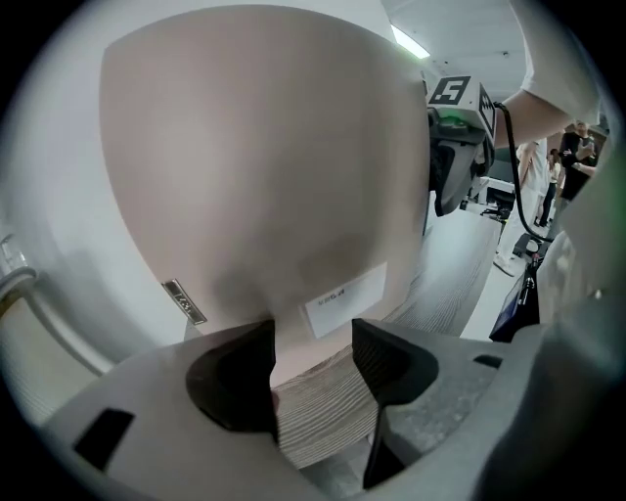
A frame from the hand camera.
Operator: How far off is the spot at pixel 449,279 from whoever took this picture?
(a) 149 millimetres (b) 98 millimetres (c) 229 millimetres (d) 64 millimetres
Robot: c
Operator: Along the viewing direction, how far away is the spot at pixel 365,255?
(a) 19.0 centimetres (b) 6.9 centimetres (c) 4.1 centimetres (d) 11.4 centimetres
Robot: d
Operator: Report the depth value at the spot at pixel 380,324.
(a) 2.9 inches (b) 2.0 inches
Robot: a
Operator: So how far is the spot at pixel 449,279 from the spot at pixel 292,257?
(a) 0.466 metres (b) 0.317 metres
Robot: b
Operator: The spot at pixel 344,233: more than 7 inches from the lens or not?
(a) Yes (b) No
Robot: b
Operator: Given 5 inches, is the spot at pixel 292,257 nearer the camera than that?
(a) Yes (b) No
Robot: a
